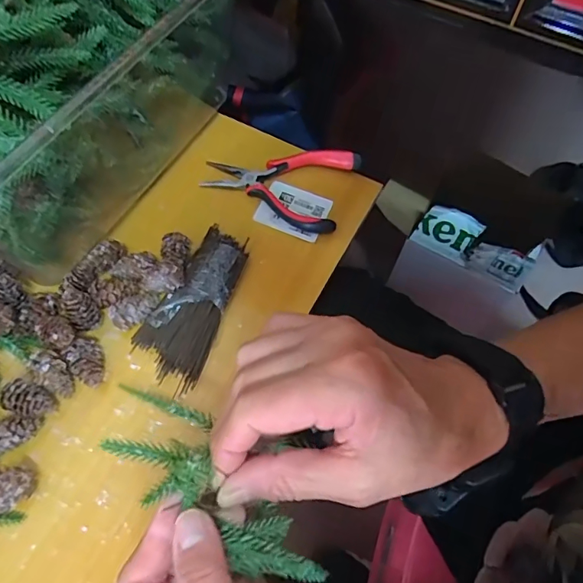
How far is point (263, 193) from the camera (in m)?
0.409
